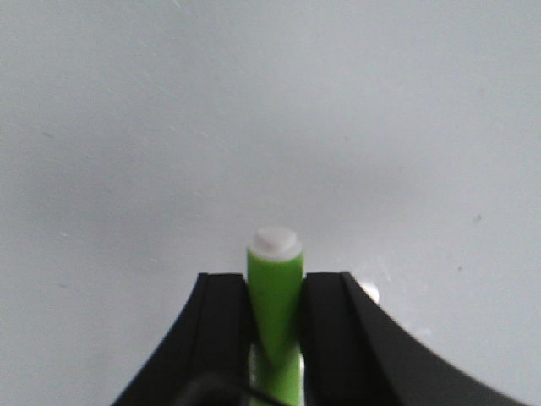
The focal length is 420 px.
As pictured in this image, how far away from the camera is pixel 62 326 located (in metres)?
0.17

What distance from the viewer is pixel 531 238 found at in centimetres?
17.1

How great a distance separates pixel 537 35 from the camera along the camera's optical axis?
0.16 m

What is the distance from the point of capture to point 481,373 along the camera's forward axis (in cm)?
17.7

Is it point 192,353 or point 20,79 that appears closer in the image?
point 192,353

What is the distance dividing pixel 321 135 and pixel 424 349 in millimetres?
100

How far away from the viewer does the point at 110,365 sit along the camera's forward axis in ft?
0.57

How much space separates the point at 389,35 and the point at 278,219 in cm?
8.3

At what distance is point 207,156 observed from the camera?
0.17 m

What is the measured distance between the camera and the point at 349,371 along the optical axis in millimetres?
82

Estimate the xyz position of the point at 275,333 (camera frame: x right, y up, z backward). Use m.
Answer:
(0.002, -0.037, -0.110)

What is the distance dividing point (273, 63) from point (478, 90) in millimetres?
81

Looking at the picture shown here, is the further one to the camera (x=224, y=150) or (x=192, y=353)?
(x=224, y=150)

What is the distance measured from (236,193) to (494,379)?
0.13 meters

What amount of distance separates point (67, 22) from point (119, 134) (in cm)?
4.5

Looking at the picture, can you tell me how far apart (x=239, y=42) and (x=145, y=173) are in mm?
63

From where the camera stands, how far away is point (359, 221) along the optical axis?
0.556 ft

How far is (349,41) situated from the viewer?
16.0 centimetres

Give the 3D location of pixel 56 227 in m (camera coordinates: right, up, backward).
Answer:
(-0.085, -0.014, -0.168)

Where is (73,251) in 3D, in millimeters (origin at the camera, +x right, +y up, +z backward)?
(-78, -24, -169)
